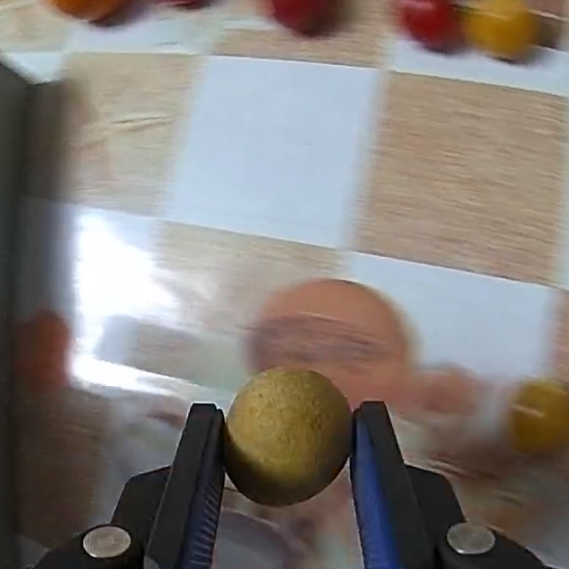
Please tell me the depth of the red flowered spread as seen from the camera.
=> This image doesn't seem to have a red flowered spread in it.
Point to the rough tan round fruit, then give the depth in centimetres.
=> x=285, y=452, 10.8 cm
